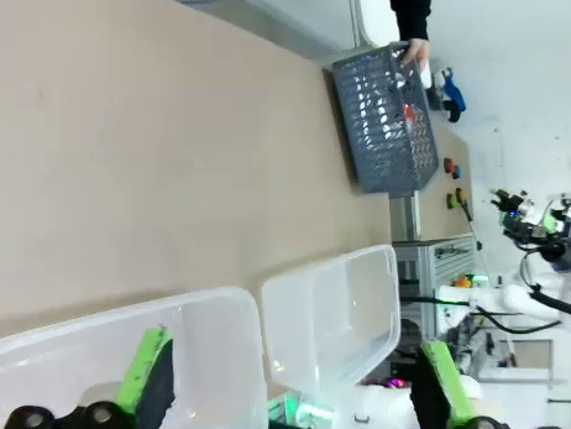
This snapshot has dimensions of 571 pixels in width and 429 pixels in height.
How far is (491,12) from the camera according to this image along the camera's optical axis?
2.406 m

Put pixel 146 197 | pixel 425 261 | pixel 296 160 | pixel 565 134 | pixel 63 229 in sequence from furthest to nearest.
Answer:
1. pixel 565 134
2. pixel 425 261
3. pixel 296 160
4. pixel 146 197
5. pixel 63 229

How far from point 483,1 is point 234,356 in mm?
2706

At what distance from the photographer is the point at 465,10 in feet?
8.135

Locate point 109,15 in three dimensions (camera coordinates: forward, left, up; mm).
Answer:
(482, 212, 245)

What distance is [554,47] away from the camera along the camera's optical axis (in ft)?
7.806

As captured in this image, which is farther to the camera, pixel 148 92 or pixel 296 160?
pixel 296 160

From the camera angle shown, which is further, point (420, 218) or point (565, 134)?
point (565, 134)

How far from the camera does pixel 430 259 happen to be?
72.85 inches

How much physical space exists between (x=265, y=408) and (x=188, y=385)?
0.106m

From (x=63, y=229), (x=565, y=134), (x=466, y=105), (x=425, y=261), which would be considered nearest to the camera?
(x=63, y=229)

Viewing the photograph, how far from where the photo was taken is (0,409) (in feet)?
1.116

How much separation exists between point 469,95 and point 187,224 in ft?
8.748

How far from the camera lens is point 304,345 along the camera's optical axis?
2.012 ft

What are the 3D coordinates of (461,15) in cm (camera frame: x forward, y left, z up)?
(251.5, -112.2, 127.1)

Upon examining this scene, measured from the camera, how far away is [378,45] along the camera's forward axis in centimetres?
114.2

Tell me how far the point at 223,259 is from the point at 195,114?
203 mm

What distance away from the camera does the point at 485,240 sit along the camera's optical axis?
2705mm

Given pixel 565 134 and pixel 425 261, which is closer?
pixel 425 261

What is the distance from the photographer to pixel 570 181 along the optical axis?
2.394 metres

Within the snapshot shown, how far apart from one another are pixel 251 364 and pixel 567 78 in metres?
2.797

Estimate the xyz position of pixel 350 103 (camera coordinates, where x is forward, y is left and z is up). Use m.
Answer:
(0.878, -0.131, 0.224)

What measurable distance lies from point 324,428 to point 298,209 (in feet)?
1.676
